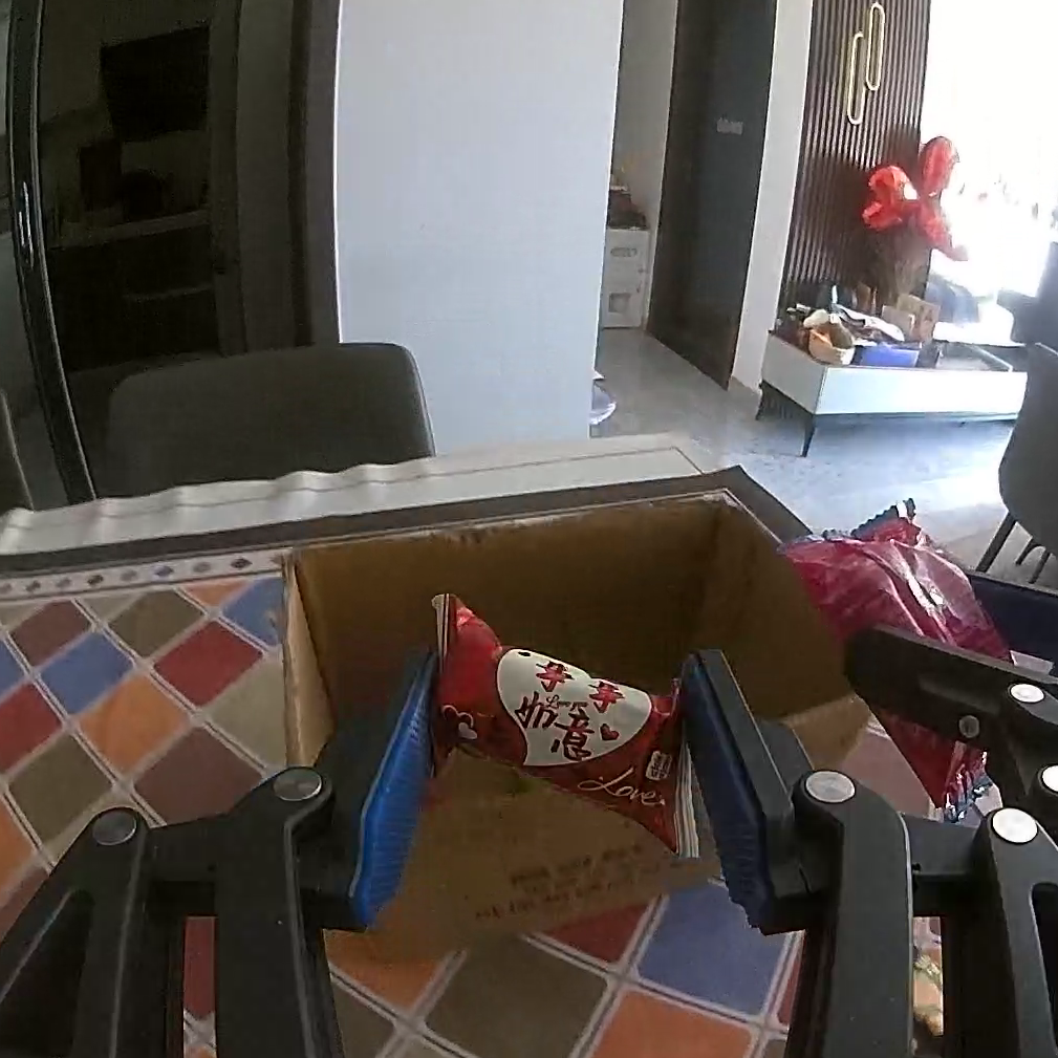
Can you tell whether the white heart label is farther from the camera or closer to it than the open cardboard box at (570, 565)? Closer.
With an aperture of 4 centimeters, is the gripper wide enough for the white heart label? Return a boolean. True
